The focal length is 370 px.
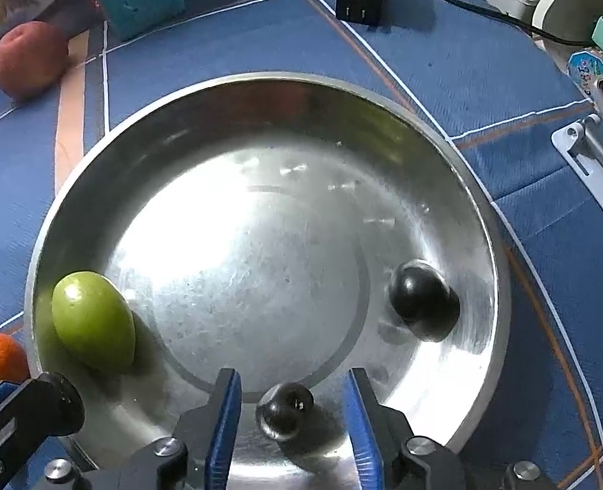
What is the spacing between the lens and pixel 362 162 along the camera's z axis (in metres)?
0.20

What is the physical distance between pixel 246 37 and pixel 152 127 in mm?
128

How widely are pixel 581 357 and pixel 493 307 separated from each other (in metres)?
0.09

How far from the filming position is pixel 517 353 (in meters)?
0.16

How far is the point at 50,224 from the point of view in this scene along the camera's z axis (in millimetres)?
162

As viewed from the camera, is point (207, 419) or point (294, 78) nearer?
point (207, 419)

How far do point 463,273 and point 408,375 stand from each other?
55mm

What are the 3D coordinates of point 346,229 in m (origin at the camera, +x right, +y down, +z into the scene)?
(0.023, -0.008, 0.189)

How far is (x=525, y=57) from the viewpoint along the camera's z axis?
25.6 cm

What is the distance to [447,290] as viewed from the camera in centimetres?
15.7

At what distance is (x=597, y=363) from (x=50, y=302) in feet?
1.00

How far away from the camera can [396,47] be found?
0.25 m

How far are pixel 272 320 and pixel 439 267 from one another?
0.09 m

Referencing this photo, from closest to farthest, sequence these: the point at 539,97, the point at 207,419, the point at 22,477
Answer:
1. the point at 207,419
2. the point at 22,477
3. the point at 539,97

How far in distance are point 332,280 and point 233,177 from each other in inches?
3.24

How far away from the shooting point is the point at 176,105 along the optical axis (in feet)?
0.63

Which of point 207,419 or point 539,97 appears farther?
point 539,97

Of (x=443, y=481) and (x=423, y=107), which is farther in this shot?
(x=423, y=107)

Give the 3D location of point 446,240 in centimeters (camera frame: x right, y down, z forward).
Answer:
(7.2, -0.3, 17.1)

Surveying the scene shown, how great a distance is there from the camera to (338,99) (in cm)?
19.0

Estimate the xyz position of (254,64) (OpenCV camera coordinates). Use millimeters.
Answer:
(-33, -134, 243)

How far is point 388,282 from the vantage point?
177mm

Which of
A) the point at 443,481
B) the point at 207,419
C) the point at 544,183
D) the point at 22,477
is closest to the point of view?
the point at 443,481
